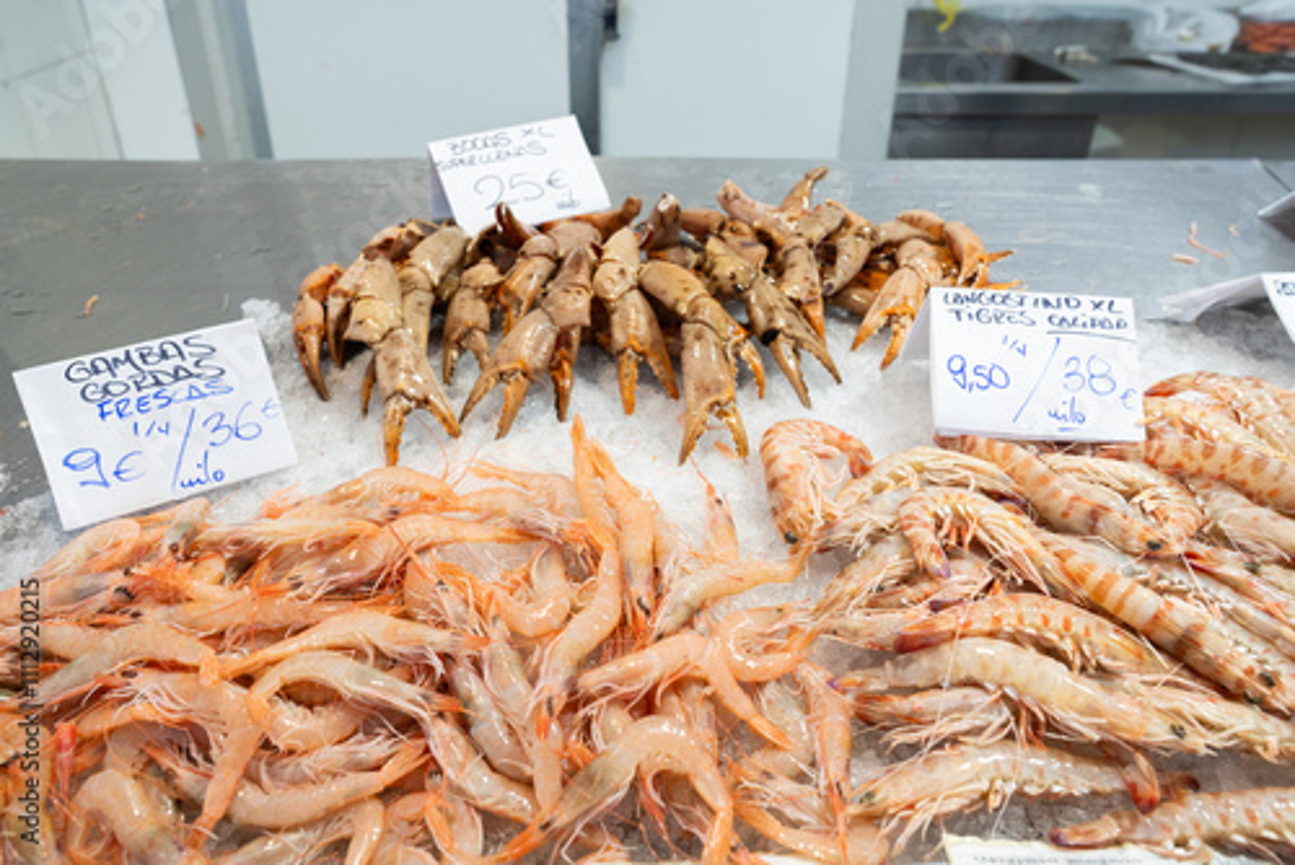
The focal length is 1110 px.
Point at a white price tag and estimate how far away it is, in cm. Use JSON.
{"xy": [156, 420], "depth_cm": 60.9}
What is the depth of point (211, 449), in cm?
61.7
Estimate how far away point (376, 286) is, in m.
0.722
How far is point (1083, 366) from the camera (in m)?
0.660
